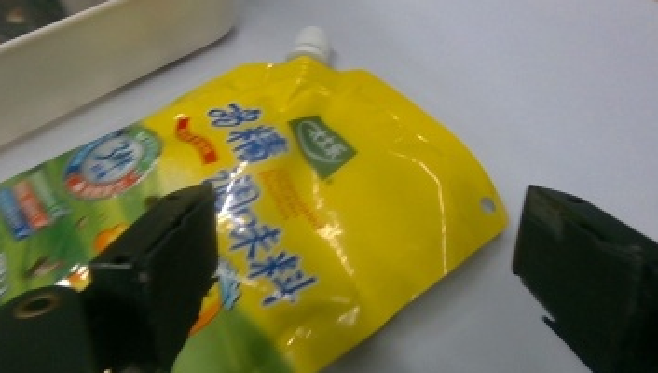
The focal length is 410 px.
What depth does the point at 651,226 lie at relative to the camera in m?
0.160

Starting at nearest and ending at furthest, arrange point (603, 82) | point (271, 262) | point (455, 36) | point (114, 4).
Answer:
point (271, 262), point (114, 4), point (603, 82), point (455, 36)

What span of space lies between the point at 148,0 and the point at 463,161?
6.35 inches

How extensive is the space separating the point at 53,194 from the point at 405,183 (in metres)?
0.140

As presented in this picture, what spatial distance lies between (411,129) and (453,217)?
0.045 m

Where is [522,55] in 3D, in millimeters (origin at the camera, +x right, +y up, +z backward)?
(105, 71, -220)

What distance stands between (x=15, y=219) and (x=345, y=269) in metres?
0.129

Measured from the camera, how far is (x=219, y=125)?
179 millimetres

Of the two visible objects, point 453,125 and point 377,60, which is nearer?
point 453,125

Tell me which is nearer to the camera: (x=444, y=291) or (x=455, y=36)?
(x=444, y=291)

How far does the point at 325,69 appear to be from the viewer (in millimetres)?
202

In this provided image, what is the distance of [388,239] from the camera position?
14.6cm

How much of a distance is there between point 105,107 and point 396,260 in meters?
0.173

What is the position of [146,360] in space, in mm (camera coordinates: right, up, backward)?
(-30, -29, -65)

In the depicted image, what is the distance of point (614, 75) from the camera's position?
208 millimetres

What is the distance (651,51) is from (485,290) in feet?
0.562

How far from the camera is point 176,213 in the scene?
77 mm

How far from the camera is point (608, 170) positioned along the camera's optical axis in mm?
176

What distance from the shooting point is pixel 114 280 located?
0.203 ft

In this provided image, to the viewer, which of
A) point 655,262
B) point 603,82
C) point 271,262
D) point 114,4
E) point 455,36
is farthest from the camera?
point 455,36

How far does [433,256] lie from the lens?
14.1 cm

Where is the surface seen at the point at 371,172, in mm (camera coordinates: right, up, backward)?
(17, 6, -164)
